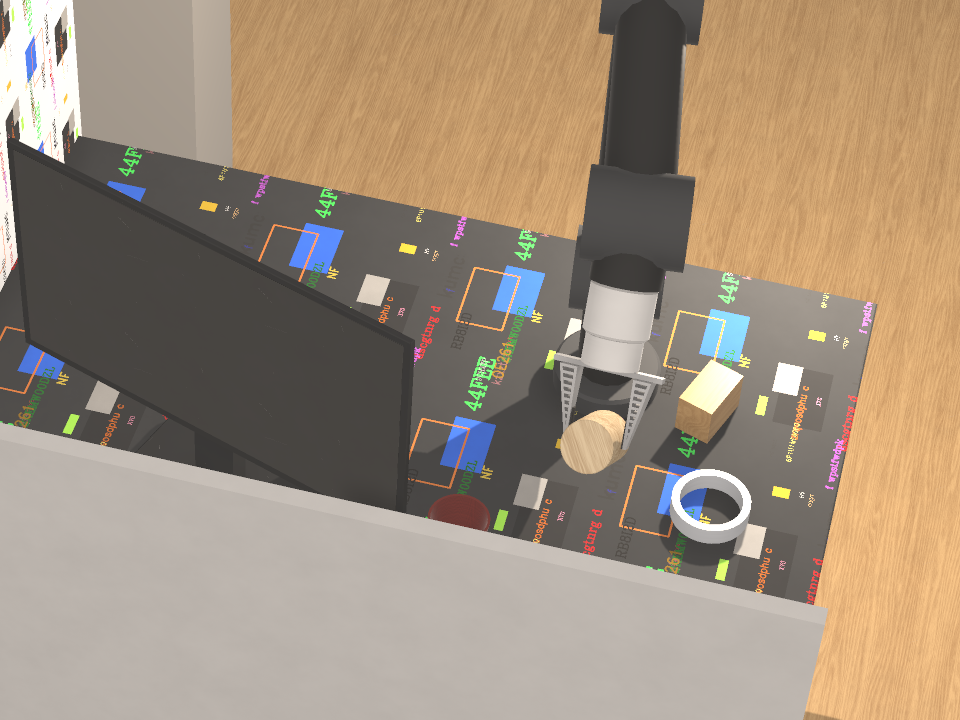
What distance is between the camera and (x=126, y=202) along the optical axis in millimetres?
3163

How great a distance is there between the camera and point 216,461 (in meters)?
3.41

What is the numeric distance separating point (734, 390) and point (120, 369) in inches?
29.43

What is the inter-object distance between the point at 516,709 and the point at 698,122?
2.16m

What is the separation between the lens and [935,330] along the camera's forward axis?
4.61 m

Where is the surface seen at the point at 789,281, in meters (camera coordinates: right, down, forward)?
(0.497, -0.126, 4.661)

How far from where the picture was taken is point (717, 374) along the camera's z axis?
3.55 m

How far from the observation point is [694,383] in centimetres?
353.8

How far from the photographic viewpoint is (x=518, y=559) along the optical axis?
8.972 ft

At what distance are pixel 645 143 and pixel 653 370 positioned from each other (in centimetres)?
60.7

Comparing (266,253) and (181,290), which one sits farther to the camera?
(266,253)

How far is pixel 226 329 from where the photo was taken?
3.21 metres

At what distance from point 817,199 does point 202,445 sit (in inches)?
66.27

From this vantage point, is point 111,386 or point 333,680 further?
point 111,386

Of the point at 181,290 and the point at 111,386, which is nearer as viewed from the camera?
the point at 181,290

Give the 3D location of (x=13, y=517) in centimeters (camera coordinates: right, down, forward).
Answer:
(-46.3, 15.6, 288.0)

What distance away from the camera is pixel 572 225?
15.490 feet
